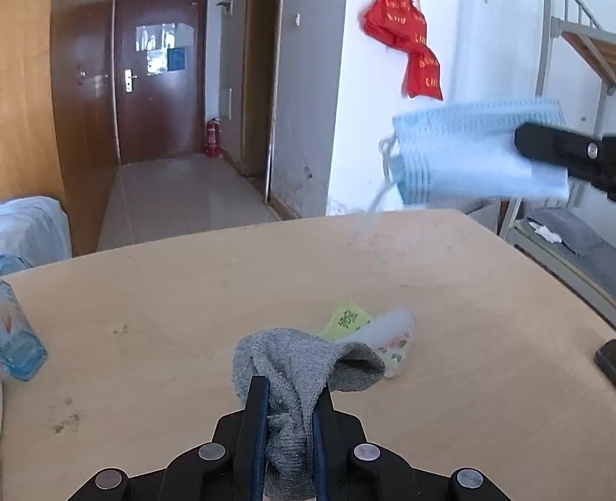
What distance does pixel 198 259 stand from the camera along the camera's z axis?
0.393 metres

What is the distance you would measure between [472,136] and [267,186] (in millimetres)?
2385

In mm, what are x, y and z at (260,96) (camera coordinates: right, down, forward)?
(-389, -1346, 2704)

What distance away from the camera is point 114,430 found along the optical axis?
18.6 centimetres

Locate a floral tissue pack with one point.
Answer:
[372, 329]

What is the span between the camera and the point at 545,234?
4.414 feet

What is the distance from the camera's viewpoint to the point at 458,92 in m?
1.736

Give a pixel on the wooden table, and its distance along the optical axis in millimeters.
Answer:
[186, 301], 323 millimeters

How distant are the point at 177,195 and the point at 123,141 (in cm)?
146.3

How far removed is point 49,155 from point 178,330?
140.0 cm

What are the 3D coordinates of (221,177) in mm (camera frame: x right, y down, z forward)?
(-804, -704, 3079)

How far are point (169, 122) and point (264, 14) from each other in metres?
1.760

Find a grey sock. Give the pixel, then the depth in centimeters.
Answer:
(296, 373), 11.2 centimeters

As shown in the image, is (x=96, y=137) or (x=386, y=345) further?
(x=96, y=137)

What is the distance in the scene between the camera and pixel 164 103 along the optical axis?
10.963 ft

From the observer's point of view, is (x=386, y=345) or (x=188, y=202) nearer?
(x=386, y=345)

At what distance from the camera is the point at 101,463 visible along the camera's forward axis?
0.529 ft

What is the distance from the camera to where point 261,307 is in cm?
32.6

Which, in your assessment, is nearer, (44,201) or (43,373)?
(43,373)

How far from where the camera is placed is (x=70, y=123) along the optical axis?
4.382ft

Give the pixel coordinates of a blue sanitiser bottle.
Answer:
[5, 323]
